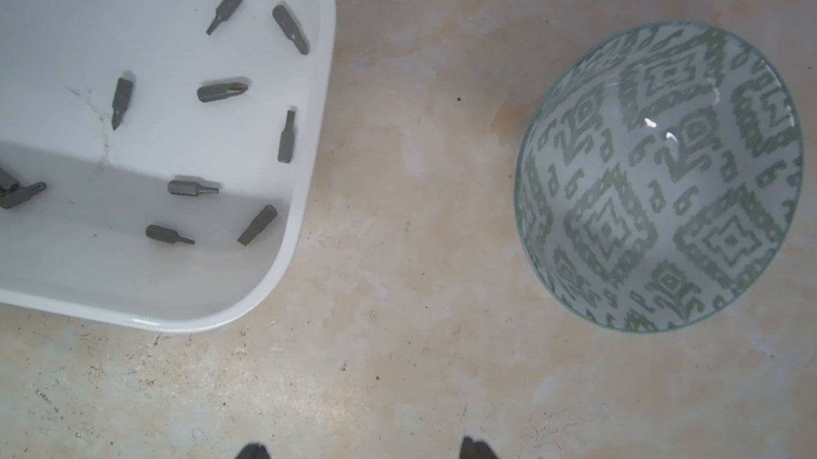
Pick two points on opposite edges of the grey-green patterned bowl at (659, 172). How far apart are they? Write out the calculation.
Actual size: about 12.0 cm
Opposite edges: (659, 24), (659, 330)
Size in pixels = 330 - 24 = 306 px
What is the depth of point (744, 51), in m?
0.159
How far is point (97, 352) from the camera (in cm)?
22.9
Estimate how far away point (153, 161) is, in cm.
21.2
